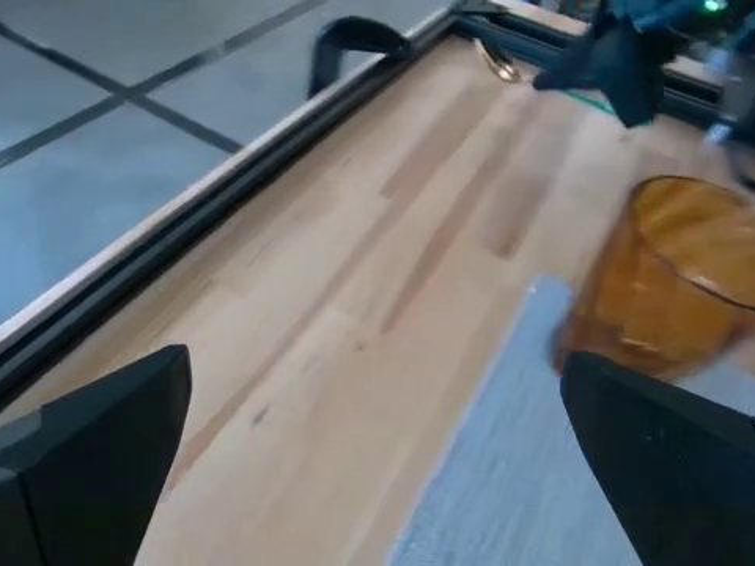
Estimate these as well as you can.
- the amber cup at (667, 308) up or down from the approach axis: Down
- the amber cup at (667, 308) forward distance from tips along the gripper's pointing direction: 121mm
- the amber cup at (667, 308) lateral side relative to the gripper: Right
